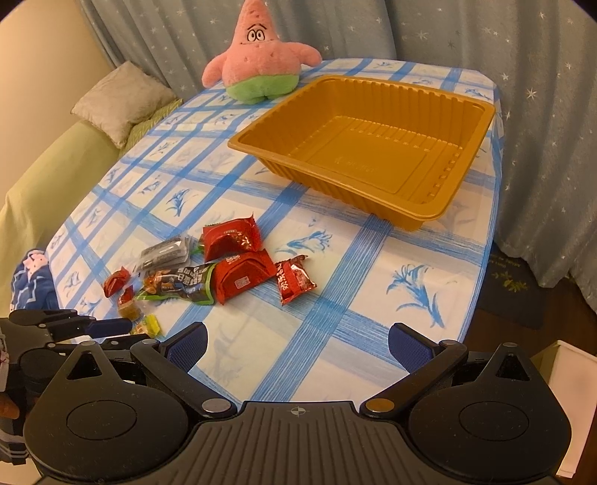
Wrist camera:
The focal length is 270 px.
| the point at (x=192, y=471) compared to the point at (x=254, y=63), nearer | The point at (x=192, y=471). |
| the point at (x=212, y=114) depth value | 58 cm. |
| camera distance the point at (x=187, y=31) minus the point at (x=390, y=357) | 60 cm. |
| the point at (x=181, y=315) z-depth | 27 cm. |
